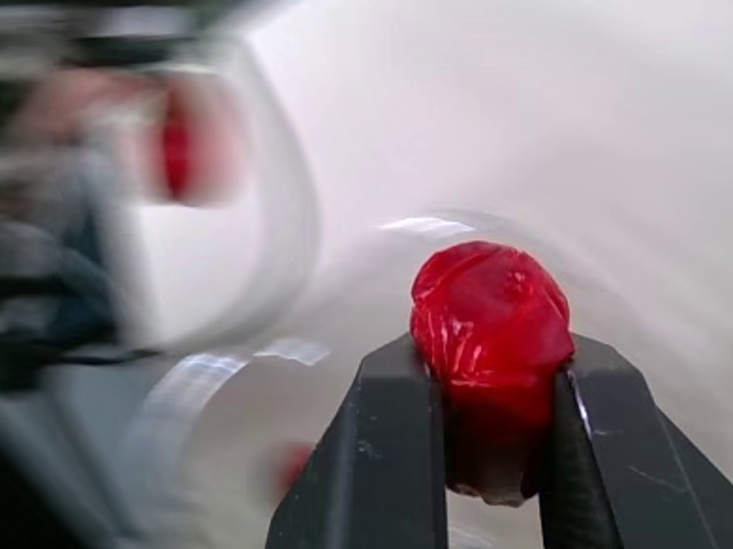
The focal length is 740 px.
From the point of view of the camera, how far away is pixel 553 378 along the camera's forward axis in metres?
0.077

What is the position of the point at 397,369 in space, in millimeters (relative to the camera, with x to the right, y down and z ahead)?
(3, 10, 78)

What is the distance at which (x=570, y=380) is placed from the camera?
0.245ft

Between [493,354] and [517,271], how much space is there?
0.011 m

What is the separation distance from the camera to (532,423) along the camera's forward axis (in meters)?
0.076

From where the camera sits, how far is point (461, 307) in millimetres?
79

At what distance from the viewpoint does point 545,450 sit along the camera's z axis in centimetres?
7.8

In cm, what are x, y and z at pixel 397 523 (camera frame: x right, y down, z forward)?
(0.3, 2.0, 5.9)

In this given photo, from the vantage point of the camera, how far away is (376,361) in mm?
80

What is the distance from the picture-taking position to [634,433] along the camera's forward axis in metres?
0.067

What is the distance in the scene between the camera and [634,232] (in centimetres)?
32.7

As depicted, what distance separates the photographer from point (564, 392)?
0.074 m

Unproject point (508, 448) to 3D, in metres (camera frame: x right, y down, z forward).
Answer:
(0.015, 0.019, 0.078)
